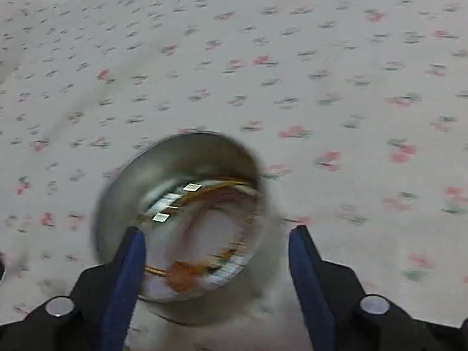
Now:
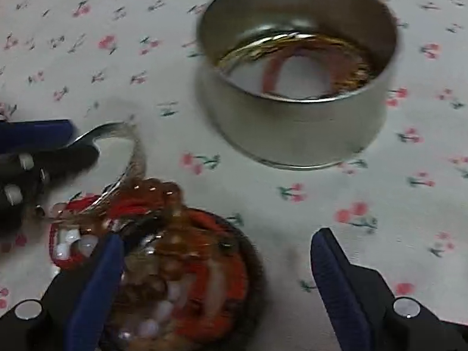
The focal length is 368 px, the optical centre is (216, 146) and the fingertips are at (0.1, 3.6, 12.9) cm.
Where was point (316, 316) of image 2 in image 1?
out of view
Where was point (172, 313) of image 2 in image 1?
out of view
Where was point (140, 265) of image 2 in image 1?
out of view
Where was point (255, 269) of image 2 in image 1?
out of view
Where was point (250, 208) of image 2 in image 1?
out of view
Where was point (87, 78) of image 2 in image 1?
[37, 258]
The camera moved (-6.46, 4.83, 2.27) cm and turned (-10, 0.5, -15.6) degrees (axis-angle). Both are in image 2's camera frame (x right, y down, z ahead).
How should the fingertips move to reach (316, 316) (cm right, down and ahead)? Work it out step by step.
Match in image 1: out of view, so can't triangulate
Depth: about 13.0 cm
Right of the camera: about 3.9 cm
Down from the camera: about 6.7 cm
Offset = (right, down, depth) - fingertips = (3.9, 6.7, 13.0) - (0.1, 3.6, 12.9) = (3.8, 3.1, 0.1) cm
If I closed now, would that point be between the fingertips? no
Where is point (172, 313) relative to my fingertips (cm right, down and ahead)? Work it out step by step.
Match in image 1: out of view, so can't triangulate
Depth: about 13.4 cm
Right of the camera: about -1.8 cm
Down from the camera: about 6.6 cm
Offset = (right, down, depth) - fingertips = (-1.8, 6.6, 13.4) - (0.1, 3.6, 12.9) = (-1.9, 3.0, 0.5) cm
If I closed now, would that point be between the fingertips? no
